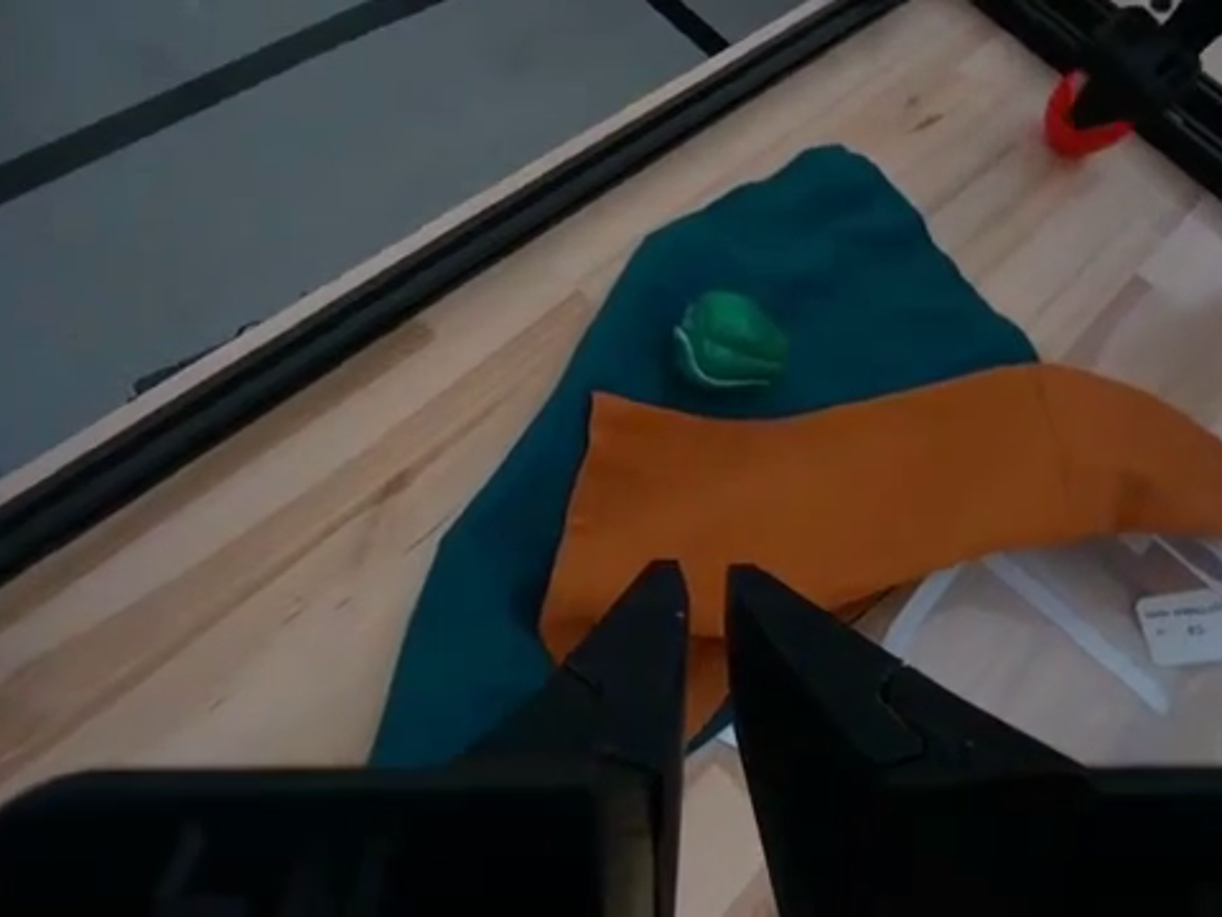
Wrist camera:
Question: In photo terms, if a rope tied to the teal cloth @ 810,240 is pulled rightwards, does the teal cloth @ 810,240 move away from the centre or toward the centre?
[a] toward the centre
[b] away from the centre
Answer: [b] away from the centre

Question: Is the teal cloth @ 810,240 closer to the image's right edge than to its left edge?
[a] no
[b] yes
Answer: [b] yes

